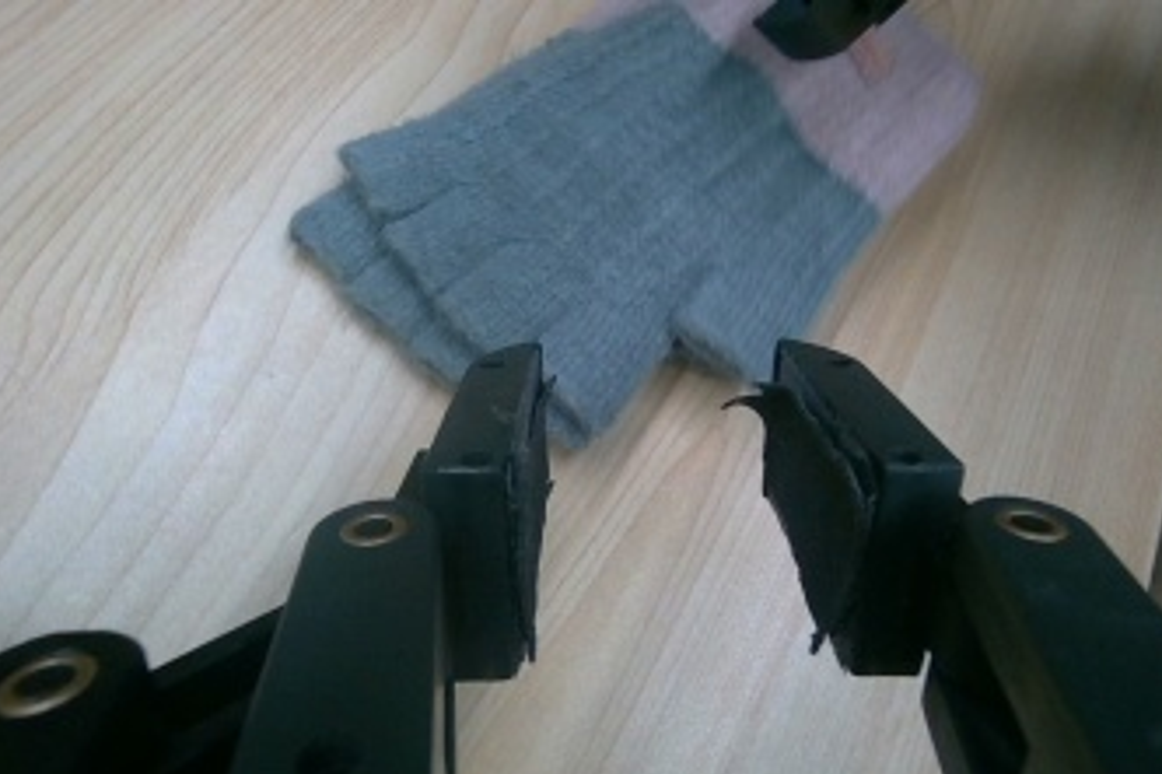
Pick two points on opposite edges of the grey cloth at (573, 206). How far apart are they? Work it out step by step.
Actual size ≈ 10.9 cm
Edge pixels: (462, 95), (744, 377)
Size in pixels = √((744 - 462)² + (377 - 95)²) = 399 px
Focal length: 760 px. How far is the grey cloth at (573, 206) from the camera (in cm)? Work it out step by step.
Distance = focal length · actual size / size in pixels = 760 · 10.9 / 399 = 20.8 cm
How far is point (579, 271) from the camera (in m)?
0.194
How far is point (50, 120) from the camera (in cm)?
19.2
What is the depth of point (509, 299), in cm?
18.7
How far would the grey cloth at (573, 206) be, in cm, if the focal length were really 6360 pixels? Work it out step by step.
Distance = focal length · actual size / size in pixels = 6360 · 10.9 / 399 = 173.7 cm
